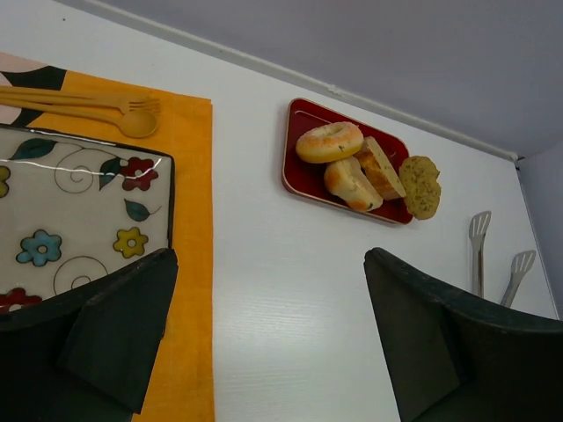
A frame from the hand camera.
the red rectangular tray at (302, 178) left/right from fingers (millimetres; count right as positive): +33
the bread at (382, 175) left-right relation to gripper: right
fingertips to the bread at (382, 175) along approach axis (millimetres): 275
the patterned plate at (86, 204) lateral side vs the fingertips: left
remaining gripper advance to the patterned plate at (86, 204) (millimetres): 151
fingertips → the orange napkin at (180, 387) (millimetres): 269
